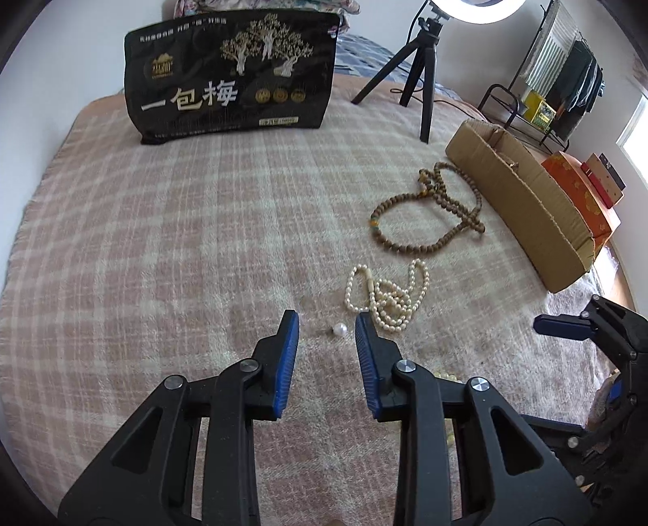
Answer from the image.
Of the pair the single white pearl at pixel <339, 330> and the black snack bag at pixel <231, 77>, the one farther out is the black snack bag.
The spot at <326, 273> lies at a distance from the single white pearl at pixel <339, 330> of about 43 mm.
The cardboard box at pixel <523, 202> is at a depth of 222 mm.
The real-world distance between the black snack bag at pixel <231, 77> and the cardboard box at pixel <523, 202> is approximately 360 mm.
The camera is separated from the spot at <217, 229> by 181 mm.
